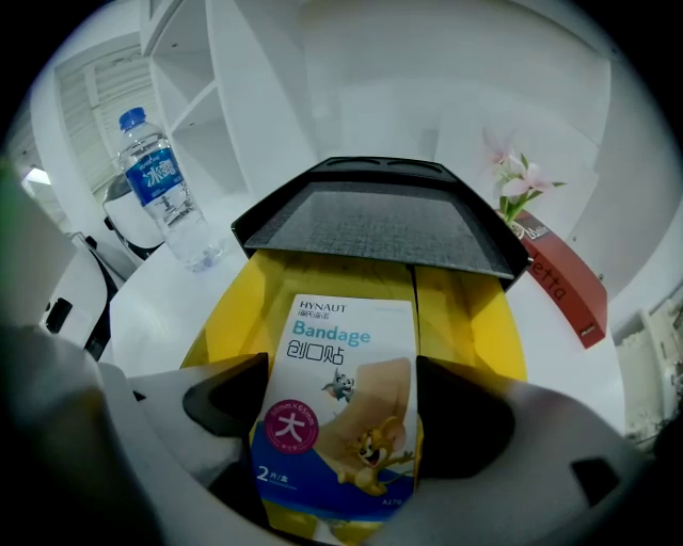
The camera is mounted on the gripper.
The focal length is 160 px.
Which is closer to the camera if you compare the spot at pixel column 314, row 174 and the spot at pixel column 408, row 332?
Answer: the spot at pixel column 408, row 332
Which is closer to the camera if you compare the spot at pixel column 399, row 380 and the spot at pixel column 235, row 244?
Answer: the spot at pixel column 399, row 380
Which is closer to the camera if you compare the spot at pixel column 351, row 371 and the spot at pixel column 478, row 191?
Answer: the spot at pixel column 351, row 371
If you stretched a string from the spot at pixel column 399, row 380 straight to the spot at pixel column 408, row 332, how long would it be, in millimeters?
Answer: approximately 33 mm
